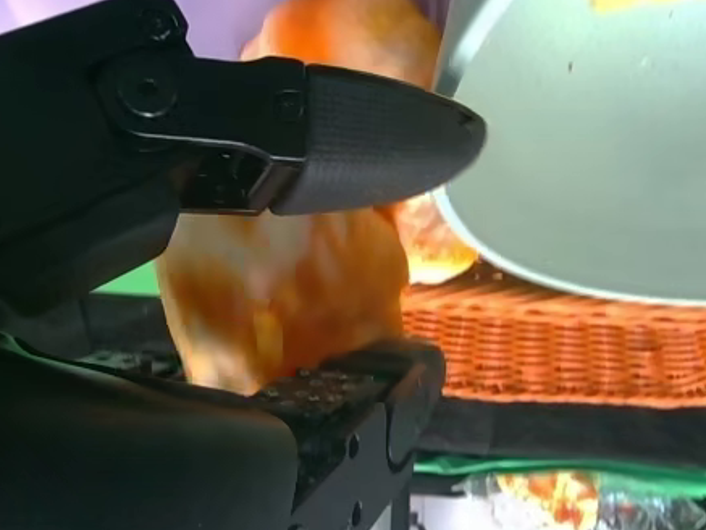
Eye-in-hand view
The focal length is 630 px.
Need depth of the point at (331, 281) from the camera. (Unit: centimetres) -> Maybe 13.5 centimetres.
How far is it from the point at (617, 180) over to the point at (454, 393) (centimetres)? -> ~23.8 centimetres
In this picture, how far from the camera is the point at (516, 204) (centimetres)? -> The point at (516, 204) sits about 18.7 centimetres away.
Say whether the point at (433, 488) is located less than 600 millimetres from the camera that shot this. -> No.
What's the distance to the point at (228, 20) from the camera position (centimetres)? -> About 20.9 centimetres.
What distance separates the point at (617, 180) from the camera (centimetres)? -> About 20.4 centimetres from the camera.
